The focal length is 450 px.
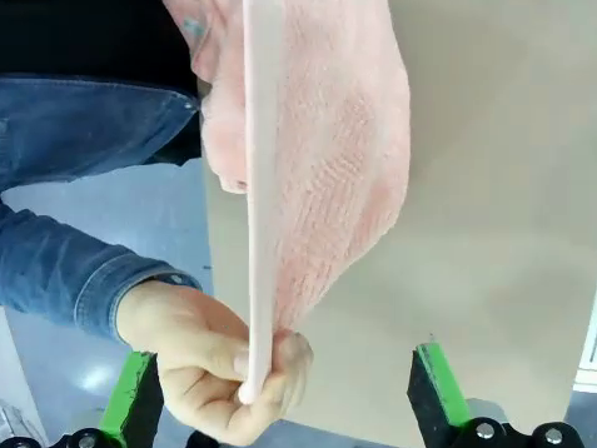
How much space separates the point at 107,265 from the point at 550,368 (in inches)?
22.96

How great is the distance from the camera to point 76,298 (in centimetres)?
35.7

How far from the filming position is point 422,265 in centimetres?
60.7

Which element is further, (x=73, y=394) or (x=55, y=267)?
(x=73, y=394)

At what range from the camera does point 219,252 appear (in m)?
0.748

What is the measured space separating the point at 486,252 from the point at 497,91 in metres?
0.207

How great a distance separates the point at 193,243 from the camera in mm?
1922

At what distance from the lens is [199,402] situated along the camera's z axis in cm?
27.4

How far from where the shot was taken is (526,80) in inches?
19.31

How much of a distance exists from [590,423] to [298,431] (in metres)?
1.290

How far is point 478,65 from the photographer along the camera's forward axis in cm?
51.2

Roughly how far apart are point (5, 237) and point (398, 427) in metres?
0.636

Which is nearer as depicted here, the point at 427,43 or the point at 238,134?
the point at 427,43

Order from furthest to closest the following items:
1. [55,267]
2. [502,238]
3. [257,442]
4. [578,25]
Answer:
1. [257,442]
2. [502,238]
3. [578,25]
4. [55,267]

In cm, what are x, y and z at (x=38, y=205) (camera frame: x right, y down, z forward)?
(-156.4, -11.5, 242.5)

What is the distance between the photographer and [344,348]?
2.266 ft

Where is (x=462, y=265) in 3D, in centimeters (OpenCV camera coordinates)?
(22.1, 5.6, 58.3)

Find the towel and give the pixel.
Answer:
(328, 138)
